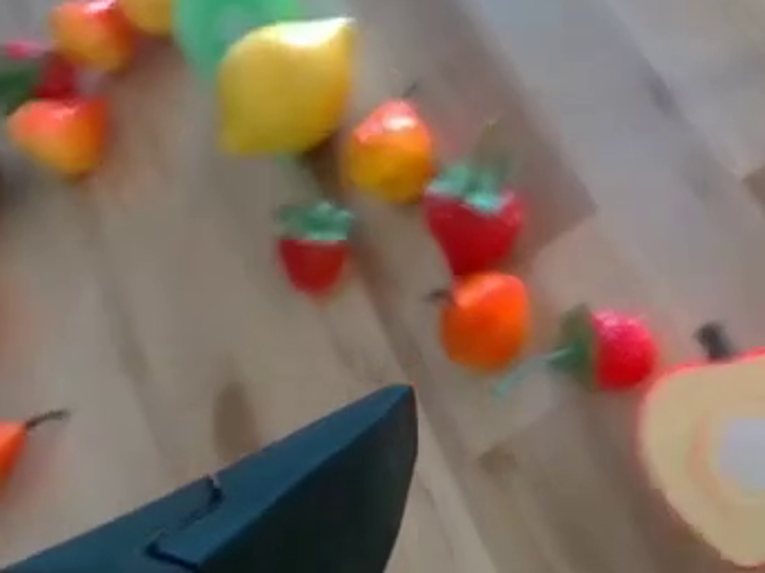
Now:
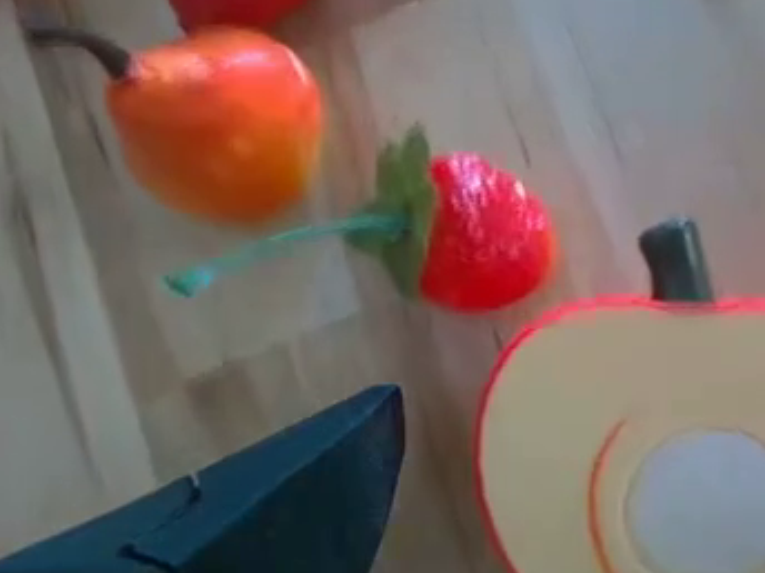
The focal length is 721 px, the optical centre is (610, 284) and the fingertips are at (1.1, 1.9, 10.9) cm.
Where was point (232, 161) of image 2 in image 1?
[493, 337]
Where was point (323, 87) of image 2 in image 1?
[527, 292]
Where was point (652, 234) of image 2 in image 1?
[700, 331]
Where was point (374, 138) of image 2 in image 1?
[553, 313]
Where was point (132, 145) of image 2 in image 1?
[448, 339]
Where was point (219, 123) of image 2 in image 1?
[487, 319]
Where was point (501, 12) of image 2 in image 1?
[605, 234]
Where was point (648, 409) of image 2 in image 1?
[713, 413]
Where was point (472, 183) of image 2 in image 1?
[612, 324]
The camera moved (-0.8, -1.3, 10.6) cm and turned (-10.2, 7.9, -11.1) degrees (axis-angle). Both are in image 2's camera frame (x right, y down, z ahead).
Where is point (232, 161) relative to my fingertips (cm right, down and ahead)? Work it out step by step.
Match in image 1: (493, 337)
Lens distortion: small
Corrected for the turn = (493, 337) rotated by (10.2, -7.9, 11.1) degrees = (392, 174)
Parallax in x = 392 − 232 = 160 px
Pixels from centre = 392 − 610 = -218 px
Depth = (focal length × move right − pixels from centre × move ahead) / parallax = (721 × (-0.8) − (-218) × 10.6) / 160 = (-576.8 − (-2310.8)) / 160 = 1734 / 160 = 10.8 cm
Right of the camera = (x − centre x) × depth / focal length = (232 − 610) × 10.8 / 721 = -5.7 cm
Down from the camera = (y − centre y) × depth / focal length = (161 − 284) × 10.8 / 721 = -1.8 cm
From the fingertips = (right, down, depth) − fingertips = (-5.7, -1.8, 10.8) − (1.1, 1.9, 10.9) = (-6.8, -3.7, -0.1) cm
If I closed now, would that point be between the fingertips? no
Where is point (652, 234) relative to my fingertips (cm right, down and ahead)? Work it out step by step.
Match in image 1: (700, 331)
Lens distortion: too large to triangulate
Depth by eye ≈ 9.1 cm
Right of the camera = (x − centre x) × depth / focal length = (652 − 610) × 9.1 / 721 = 0.5 cm
Down from the camera = (y − centre y) × depth / focal length = (234 − 284) × 9.1 / 721 = -0.6 cm
From the fingertips = (right, down, depth) − fingertips = (0.5, -0.6, 9.1) − (1.1, 1.9, 10.9) = (-0.6, -2.5, -1.8) cm
If I closed now, would that point be between the fingertips? no
